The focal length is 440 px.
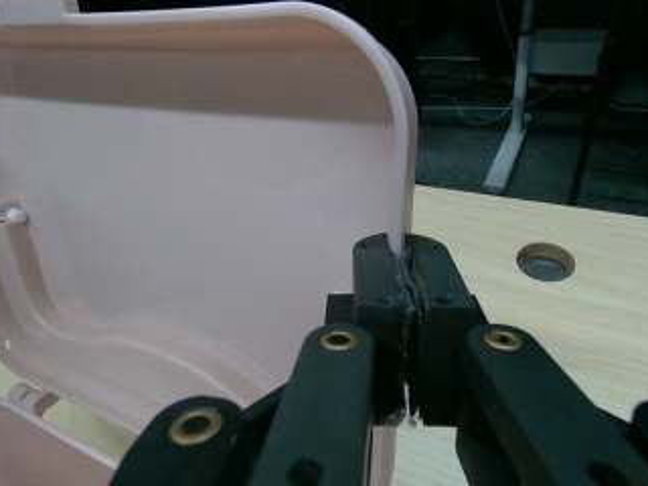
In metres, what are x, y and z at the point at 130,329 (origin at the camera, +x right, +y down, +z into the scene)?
(-0.089, 0.040, 0.211)

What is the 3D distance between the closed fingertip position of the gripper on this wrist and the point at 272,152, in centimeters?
6.1

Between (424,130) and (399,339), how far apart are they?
1.836 metres

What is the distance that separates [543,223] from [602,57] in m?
0.807

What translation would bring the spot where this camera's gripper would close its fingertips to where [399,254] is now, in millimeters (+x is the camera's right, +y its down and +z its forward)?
(0, -6, -14)

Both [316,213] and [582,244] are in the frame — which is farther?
[582,244]

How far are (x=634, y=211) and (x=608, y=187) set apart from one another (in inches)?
5.05

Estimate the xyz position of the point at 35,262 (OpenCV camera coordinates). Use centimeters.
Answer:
(-13.9, 0.9, 22.2)

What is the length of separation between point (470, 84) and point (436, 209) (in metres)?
1.748

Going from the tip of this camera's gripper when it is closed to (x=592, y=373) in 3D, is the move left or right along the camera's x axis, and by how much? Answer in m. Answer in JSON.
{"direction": "right", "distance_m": 0.175}

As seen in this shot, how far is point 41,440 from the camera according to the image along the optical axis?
0.721ft

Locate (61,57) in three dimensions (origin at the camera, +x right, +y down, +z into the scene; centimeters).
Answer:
(-10.2, -7.3, 17.9)

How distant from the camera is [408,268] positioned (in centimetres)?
9.4

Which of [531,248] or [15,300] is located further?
[531,248]

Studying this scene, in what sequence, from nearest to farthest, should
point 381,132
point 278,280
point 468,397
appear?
1. point 468,397
2. point 381,132
3. point 278,280

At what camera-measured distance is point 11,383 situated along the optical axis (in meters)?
0.404

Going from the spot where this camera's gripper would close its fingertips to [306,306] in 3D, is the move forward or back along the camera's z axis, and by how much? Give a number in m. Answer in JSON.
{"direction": "forward", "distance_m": 0.047}

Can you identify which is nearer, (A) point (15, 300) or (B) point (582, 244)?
(A) point (15, 300)

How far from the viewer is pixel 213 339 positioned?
19.0cm

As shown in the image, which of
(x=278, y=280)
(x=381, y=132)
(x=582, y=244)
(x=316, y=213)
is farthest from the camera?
(x=582, y=244)

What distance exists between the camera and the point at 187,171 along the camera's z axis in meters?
0.171

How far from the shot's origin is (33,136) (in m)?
0.202

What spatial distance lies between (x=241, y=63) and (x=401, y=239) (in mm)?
78

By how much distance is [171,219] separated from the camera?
0.183 m

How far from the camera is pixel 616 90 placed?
97.2 centimetres

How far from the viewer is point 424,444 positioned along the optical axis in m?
0.289

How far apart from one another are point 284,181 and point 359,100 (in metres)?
0.042
